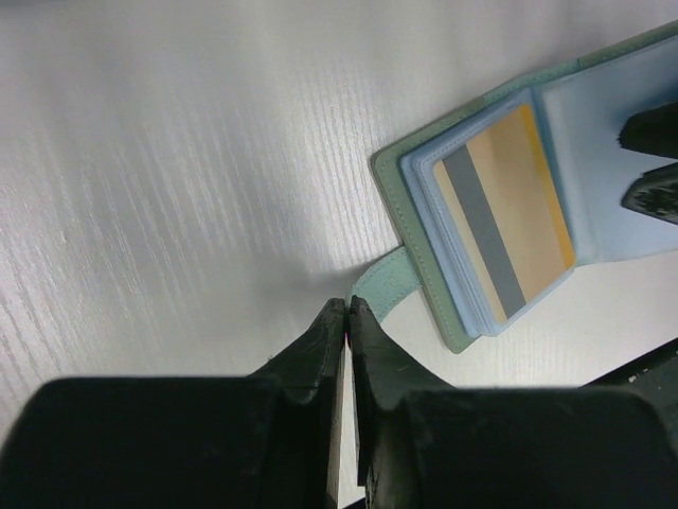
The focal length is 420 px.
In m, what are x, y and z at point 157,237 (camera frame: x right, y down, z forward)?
(-0.064, -0.006, 0.141)

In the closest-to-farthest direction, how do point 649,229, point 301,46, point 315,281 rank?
point 301,46, point 315,281, point 649,229

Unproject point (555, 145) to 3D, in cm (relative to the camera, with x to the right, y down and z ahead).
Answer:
(9.3, -4.8, 18.1)

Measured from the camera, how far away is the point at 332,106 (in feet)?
0.504

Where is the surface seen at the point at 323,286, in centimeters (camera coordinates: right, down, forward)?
(-0.8, 1.3, 16.9)

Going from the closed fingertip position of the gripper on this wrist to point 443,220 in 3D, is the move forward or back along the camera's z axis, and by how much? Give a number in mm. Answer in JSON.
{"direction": "forward", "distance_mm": 21}

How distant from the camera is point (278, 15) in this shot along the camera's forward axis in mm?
140

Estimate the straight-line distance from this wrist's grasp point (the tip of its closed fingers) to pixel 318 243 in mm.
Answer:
30

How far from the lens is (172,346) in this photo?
15.2 centimetres

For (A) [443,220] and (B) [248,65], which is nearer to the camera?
(B) [248,65]

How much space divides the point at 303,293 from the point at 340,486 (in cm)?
10.0

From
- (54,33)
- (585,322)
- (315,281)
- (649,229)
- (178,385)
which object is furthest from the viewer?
(585,322)

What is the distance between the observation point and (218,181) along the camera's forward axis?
0.145m

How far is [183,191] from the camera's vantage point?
14.1 cm

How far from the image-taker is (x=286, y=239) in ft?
0.521

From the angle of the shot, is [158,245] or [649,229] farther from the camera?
[649,229]

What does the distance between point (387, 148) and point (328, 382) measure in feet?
0.372

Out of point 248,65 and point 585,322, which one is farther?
point 585,322

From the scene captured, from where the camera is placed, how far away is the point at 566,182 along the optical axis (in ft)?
0.616

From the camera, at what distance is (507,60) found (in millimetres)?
177

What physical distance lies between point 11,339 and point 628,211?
0.247 m

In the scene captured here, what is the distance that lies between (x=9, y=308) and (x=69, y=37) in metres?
0.085

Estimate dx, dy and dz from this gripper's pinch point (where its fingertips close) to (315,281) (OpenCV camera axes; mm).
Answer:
(-13, -9, 18)

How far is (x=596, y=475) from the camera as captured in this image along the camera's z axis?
0.029m

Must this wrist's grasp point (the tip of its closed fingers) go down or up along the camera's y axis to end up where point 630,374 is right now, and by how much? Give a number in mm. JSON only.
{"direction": "down", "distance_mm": 58}

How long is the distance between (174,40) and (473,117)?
0.381 feet

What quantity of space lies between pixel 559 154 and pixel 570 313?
0.096m
